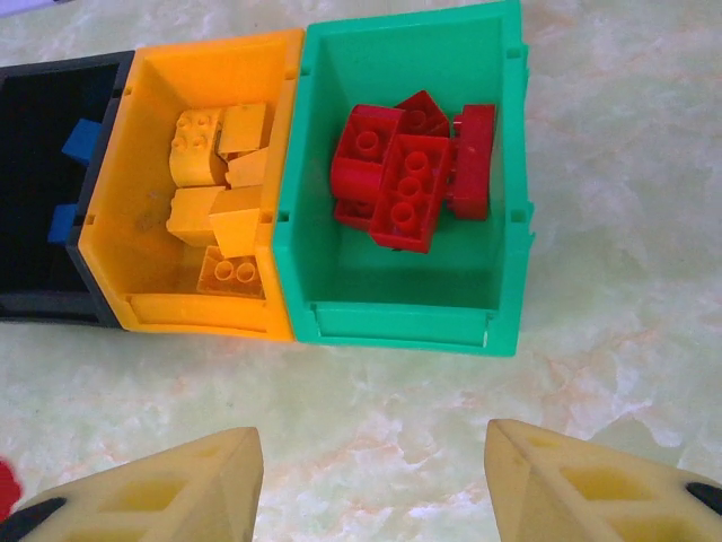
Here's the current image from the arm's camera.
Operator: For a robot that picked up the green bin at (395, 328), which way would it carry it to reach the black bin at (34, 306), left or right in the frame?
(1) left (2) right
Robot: (1)
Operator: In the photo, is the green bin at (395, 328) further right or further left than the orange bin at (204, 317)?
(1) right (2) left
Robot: (1)
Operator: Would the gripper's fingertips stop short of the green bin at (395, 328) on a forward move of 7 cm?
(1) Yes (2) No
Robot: (1)
